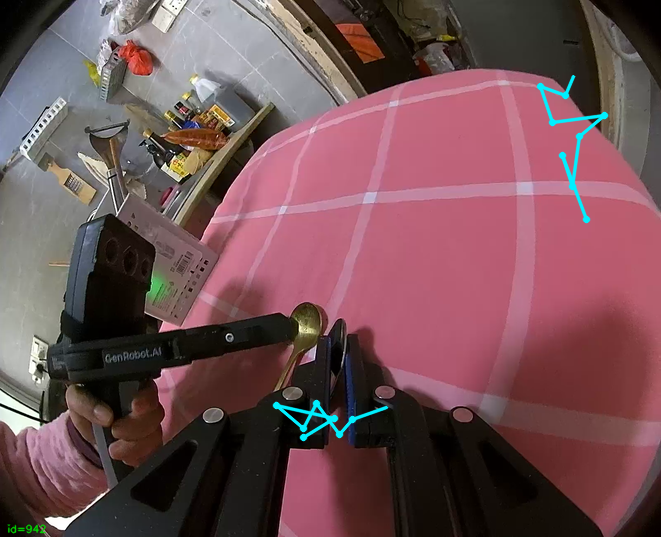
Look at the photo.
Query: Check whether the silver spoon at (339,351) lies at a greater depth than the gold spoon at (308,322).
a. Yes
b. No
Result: b
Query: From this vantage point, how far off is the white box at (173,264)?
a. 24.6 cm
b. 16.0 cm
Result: a
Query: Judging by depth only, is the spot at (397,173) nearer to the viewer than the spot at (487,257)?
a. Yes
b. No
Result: b
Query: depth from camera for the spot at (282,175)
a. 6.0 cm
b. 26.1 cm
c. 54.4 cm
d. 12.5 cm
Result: b
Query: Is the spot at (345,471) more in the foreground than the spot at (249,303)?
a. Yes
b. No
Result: a
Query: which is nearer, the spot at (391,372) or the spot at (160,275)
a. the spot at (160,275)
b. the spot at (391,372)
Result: b
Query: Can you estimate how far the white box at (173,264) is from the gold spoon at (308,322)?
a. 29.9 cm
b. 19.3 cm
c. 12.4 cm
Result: b
